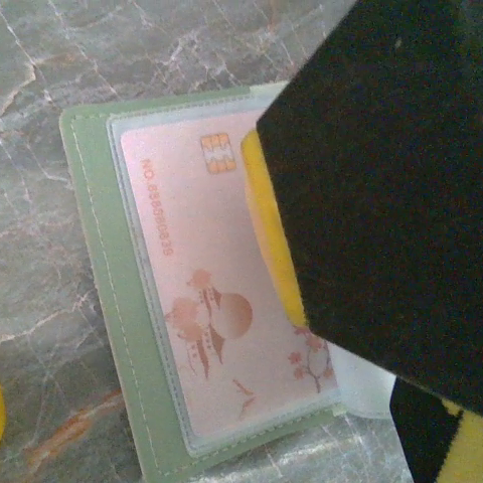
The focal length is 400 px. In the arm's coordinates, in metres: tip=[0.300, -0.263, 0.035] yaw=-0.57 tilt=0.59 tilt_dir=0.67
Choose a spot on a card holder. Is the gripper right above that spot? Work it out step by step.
Card holder: pixel (106, 302)
Going straight down, the gripper lands at: (185, 375)
Gap right in the image ≈ -0.021 m
Gap up in the image ≈ 0.020 m
Image right, in the arm's axes = (cos(yaw), sin(yaw)) = (cos(-0.57), sin(-0.57)) = (0.842, -0.540)
Image up, in the arm's axes = (-sin(yaw), cos(yaw)) = (0.540, 0.842)
Move = gap right × image right + gap up × image up = -0.021 × (0.842, -0.540) + 0.020 × (0.540, 0.842) = (-0.007, 0.028) m
Target = tip + move = (0.300, -0.263) + (-0.007, 0.028) = (0.293, -0.235) m
Distance to move = √((-0.007)² + 0.028²) = 0.029 m
Lined up (within 0.02 m)? 0.029 ≥ 0.02, so no
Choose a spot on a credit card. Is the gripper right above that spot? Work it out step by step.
Credit card: pixel (196, 281)
Going straight down, the gripper lands at: (185, 375)
Gap right in the image ≈ 0.004 m
Gap up in the image ≈ 0.026 m
Image right, in the arm's axes = (cos(yaw), sin(yaw)) = (cos(-0.57), sin(-0.57)) = (0.842, -0.540)
Image up, in the arm's axes = (-sin(yaw), cos(yaw)) = (0.540, 0.842)
Move = gap right × image right + gap up × image up = 0.004 × (0.842, -0.540) + 0.026 × (0.540, 0.842) = (0.017, 0.020) m
Target = tip + move = (0.300, -0.263) + (0.017, 0.020) = (0.317, -0.243) m
Distance to move = √(0.017² + 0.020²) = 0.026 m
Lined up (within 0.02 m)? 0.026 ≥ 0.02, so no
